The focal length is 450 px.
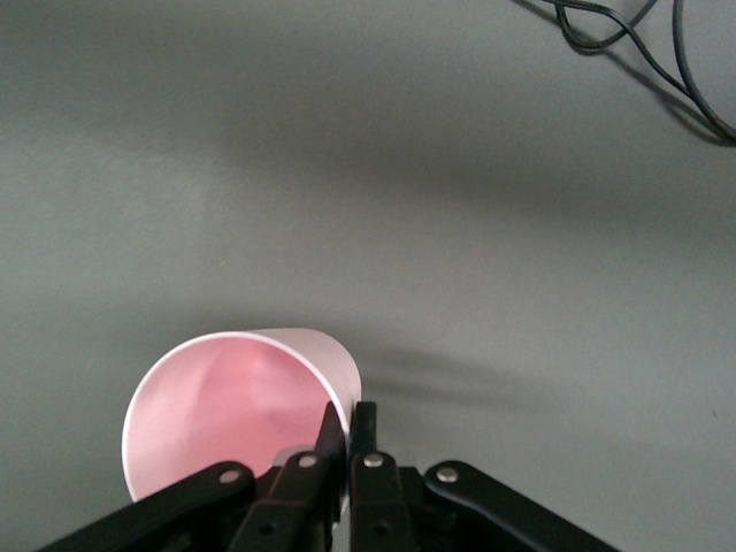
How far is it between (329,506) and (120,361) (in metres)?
0.23

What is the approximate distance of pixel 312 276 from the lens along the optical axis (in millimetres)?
284

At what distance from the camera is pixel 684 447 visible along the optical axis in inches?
10.67

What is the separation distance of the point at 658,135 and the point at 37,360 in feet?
1.40

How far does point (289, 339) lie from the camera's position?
155 mm

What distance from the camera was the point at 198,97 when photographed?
287mm

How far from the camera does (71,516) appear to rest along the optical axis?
0.30 metres

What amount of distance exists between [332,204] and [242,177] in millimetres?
61

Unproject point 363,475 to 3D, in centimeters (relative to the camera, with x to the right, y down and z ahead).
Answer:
(-0.2, 5.0, 11.2)

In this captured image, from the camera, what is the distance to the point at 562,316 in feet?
0.90

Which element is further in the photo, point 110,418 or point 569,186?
point 110,418

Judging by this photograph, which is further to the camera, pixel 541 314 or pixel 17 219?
pixel 17 219

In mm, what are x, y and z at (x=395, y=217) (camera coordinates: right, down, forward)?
(15, -38, 280)

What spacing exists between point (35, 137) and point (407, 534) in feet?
1.12

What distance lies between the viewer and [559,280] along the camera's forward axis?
0.900ft

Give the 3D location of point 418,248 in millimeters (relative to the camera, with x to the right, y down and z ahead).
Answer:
(29, -18, 279)

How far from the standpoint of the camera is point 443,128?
0.911ft

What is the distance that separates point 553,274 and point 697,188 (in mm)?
101

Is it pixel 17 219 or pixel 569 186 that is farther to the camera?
pixel 17 219

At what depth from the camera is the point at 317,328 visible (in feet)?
0.93

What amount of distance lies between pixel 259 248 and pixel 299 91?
0.341 ft
